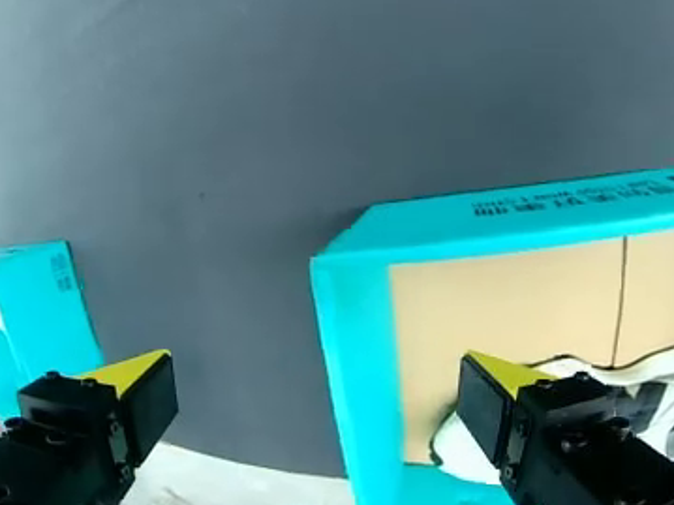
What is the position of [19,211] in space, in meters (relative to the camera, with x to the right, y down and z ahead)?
(-0.521, -0.052, 0.498)

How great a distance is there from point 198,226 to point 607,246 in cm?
38.1

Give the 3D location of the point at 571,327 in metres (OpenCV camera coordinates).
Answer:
(0.204, 0.070, 0.299)

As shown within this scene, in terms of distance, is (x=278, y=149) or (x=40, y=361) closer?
(x=278, y=149)

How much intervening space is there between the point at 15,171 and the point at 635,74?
80.6cm

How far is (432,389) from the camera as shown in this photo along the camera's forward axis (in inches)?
13.92

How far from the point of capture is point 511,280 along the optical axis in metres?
0.305

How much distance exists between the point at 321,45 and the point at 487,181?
0.575ft

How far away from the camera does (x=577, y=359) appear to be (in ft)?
0.992

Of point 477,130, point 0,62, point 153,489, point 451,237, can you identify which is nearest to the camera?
point 451,237

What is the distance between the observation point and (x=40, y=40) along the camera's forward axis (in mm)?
397

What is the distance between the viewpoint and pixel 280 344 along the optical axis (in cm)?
39.4

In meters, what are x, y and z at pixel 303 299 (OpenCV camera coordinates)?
(-0.031, 0.044, 0.370)

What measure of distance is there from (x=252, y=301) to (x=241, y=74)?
219 mm

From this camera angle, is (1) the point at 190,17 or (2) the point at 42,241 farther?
(2) the point at 42,241

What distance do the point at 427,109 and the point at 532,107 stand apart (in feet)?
0.279

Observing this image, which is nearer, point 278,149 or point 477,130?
point 477,130

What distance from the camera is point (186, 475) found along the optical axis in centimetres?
187.4

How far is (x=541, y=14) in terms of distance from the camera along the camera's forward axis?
0.239 metres

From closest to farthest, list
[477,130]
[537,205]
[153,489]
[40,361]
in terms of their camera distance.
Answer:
[537,205], [477,130], [40,361], [153,489]

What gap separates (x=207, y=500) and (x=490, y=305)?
2.283 meters

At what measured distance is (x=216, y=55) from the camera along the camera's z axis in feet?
1.076

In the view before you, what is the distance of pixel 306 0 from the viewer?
29.0cm
